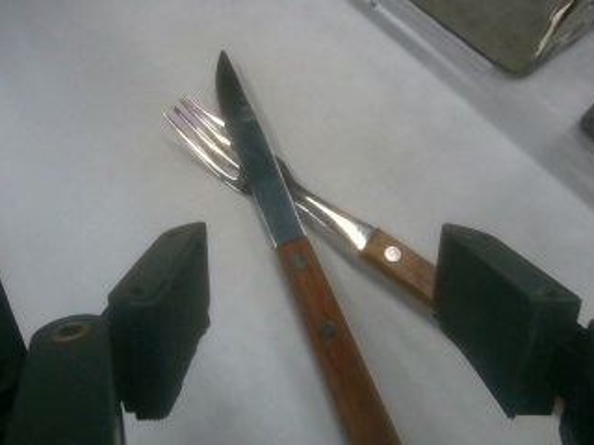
Input: What's the range from the camera to the knife near 283,212, in centimetres? Tell me briefly.
Output: It's 16.4 centimeters away.
Input: Need depth of the fork near 301,197 from the camera. Give it in centimetres. Tell me briefly.
Output: Approximately 17.1 centimeters.
Input: What distance separates the spot at pixel 132,425 from the camera, in centimetres? Tell me briefly.
Output: Depth: 13.7 centimeters.
